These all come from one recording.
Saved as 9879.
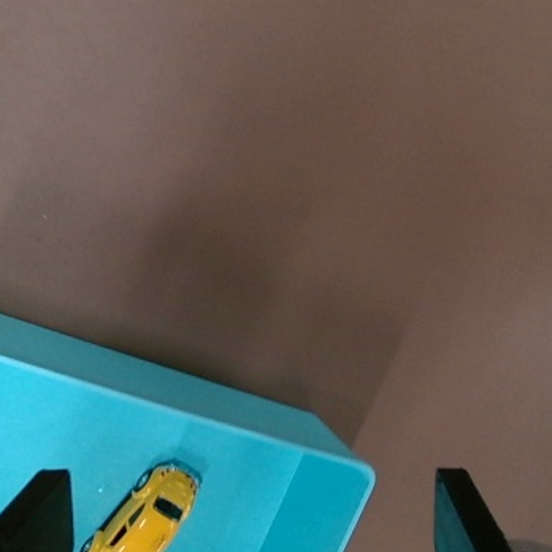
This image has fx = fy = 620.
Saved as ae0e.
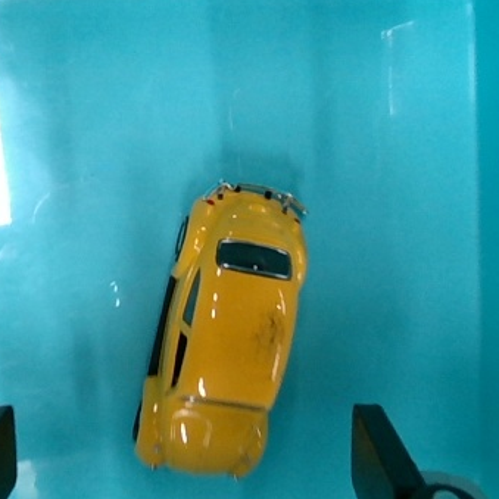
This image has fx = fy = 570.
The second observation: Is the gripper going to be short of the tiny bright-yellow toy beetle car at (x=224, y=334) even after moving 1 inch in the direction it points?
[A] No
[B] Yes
A
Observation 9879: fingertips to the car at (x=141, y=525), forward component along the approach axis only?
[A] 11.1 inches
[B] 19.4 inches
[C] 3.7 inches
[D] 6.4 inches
A
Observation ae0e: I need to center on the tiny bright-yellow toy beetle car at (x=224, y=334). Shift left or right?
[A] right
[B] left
A
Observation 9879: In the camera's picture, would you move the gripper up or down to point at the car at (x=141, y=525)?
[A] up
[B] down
B
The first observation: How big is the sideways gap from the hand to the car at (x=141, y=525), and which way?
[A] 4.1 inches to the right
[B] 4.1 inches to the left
B
